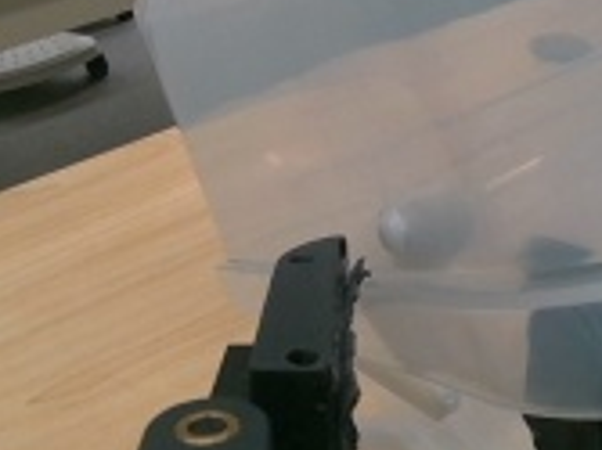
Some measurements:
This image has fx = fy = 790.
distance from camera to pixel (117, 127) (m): 1.772
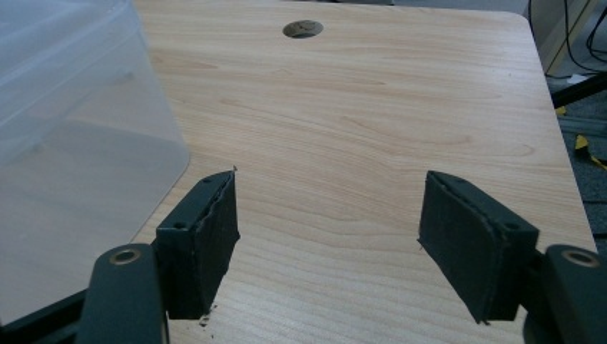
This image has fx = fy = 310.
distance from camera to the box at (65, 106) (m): 0.140
